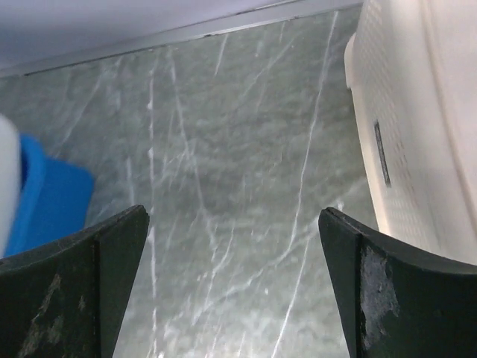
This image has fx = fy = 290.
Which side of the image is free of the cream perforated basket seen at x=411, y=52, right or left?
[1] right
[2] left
2
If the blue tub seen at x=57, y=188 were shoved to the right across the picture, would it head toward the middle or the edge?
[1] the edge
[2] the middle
2
